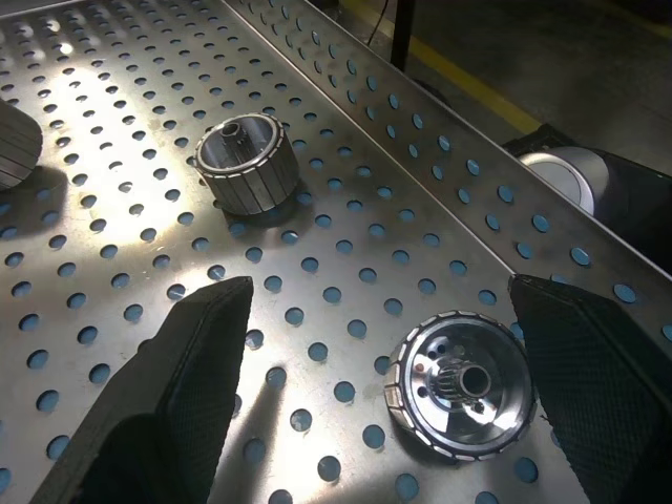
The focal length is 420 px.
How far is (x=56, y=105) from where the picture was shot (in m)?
0.204

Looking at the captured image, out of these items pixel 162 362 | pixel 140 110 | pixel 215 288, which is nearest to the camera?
pixel 162 362

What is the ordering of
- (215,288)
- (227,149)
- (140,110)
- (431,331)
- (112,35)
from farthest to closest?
(112,35)
(140,110)
(227,149)
(431,331)
(215,288)

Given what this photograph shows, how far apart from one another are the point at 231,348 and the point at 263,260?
69 mm

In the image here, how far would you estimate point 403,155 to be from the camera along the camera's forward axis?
0.573 feet

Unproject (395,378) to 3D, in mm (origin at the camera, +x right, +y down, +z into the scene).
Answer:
(16, 33, 111)

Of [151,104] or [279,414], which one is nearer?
[279,414]

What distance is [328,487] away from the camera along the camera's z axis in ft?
0.355

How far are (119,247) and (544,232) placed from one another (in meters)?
0.151

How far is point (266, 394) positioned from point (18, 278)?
101mm

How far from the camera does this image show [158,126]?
194 millimetres

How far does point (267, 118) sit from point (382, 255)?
0.068 m

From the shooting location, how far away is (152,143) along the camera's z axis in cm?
18.7

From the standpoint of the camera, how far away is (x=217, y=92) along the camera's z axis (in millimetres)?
210

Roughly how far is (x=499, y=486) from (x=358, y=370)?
0.048 meters

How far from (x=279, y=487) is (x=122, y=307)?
0.078 metres

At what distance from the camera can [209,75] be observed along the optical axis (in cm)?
21.8

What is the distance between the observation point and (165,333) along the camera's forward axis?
0.071 m

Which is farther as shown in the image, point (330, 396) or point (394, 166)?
point (394, 166)

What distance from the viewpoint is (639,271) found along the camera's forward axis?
0.114 metres

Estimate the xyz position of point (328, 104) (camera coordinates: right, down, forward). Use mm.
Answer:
(-4, -75, 202)

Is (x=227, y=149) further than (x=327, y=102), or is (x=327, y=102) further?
(x=327, y=102)

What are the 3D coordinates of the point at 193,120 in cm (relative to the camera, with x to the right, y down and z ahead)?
(-6.8, -6.6, 19.7)
